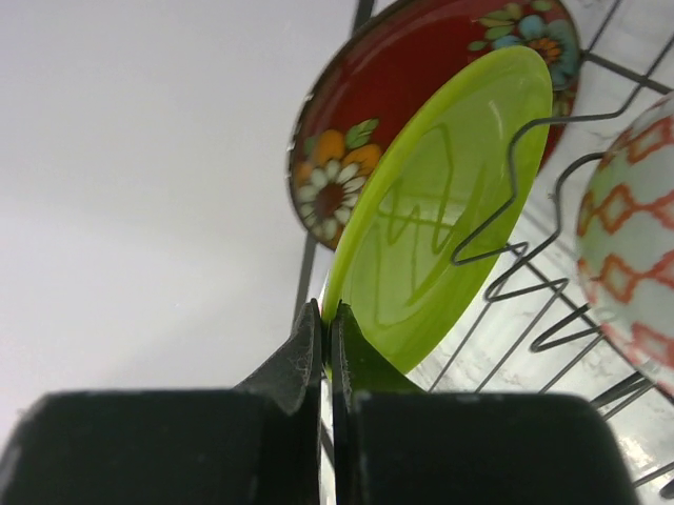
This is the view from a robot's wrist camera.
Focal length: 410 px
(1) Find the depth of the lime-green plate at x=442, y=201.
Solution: Roughly 7 in.
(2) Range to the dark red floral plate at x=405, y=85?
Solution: Roughly 7 in.
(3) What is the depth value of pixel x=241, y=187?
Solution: Roughly 15 in.
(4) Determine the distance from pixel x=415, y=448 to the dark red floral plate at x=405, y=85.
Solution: Roughly 7 in.
